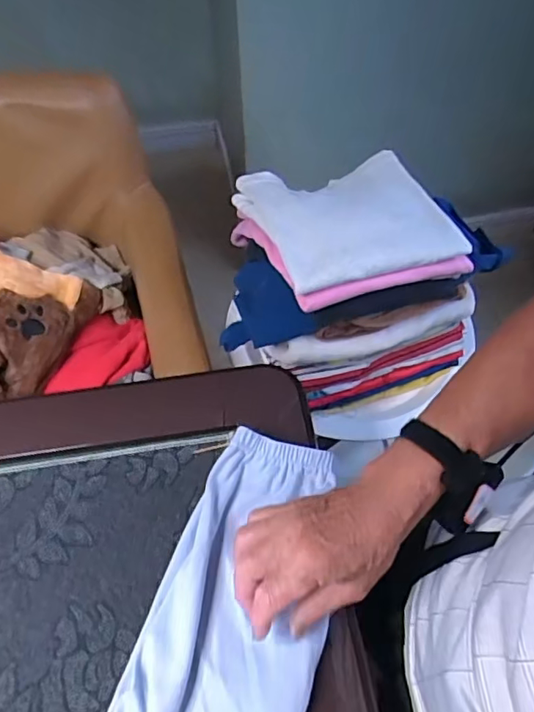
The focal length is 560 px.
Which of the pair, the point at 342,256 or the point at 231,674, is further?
the point at 342,256

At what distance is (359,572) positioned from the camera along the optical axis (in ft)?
1.415

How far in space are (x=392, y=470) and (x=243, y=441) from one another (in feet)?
0.536

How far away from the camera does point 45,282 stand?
3.086 ft

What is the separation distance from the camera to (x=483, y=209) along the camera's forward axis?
1.866 m

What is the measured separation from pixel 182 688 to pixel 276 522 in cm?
15.8

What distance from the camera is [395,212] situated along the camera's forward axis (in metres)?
0.736

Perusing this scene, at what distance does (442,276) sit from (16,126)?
0.728 m

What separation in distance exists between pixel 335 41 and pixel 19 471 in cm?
76.6

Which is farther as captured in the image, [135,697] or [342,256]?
[342,256]

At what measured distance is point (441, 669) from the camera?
1.390ft

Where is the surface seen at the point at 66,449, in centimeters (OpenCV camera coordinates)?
(-21.5, 10.0, 60.0)

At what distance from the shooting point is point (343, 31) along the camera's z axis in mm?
842

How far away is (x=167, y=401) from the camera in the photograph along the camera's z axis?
2.073 ft

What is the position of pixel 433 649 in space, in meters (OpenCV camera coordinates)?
(0.133, 0.234, 0.446)

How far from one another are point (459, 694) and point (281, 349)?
1.427ft

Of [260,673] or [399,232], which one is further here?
[399,232]

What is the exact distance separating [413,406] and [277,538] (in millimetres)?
482

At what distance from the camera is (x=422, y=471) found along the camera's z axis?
1.478 feet

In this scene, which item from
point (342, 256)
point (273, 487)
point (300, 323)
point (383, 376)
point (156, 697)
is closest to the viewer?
point (156, 697)

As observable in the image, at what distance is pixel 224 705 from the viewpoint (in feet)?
1.499

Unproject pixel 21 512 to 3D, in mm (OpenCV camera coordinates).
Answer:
(-246, 157, 563)

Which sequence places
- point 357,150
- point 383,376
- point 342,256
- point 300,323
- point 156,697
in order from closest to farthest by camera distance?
1. point 156,697
2. point 342,256
3. point 300,323
4. point 383,376
5. point 357,150
